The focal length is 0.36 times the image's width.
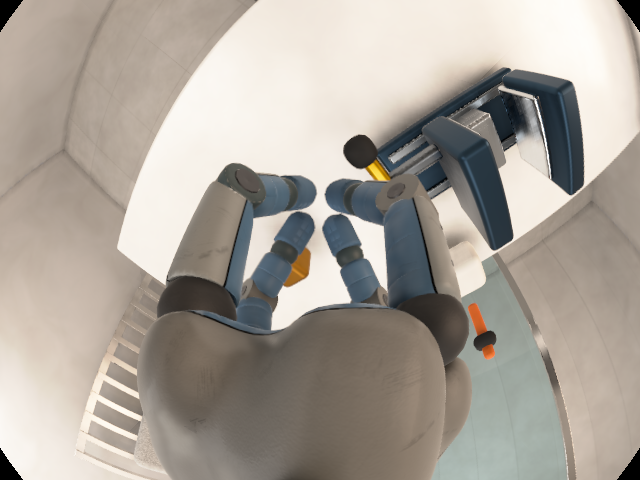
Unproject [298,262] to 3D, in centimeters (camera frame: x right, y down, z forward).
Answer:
(-2.8, 3.0, 30.1)

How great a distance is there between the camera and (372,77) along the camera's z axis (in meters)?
0.211

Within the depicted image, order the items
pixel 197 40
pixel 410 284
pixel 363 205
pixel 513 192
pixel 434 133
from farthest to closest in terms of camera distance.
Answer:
pixel 197 40
pixel 513 192
pixel 434 133
pixel 363 205
pixel 410 284

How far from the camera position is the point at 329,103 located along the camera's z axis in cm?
23.5

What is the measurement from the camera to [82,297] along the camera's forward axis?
0.872m

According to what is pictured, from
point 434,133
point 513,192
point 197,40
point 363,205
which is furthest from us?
point 197,40

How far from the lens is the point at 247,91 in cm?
22.5

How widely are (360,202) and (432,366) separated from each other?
8.5 centimetres

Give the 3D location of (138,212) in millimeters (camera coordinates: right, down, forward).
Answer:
(-347, -53, 343)

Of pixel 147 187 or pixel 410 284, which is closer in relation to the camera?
pixel 410 284

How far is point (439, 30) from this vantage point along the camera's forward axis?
159mm

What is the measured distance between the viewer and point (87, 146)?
101.3 centimetres

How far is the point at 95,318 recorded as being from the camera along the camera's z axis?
0.896 m

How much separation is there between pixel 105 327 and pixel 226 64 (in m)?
1.637

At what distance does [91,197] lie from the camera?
3.797ft

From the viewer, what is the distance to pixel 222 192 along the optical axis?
75 millimetres

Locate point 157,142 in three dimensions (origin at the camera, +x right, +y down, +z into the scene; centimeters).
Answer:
(-24.0, -14.4, 26.0)

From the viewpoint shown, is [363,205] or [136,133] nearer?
[363,205]

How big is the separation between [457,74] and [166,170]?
0.426 m

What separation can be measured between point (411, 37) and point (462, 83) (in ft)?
0.277

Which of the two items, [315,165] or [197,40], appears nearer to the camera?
[315,165]

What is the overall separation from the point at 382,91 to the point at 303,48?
103 millimetres

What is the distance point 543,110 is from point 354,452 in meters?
0.255
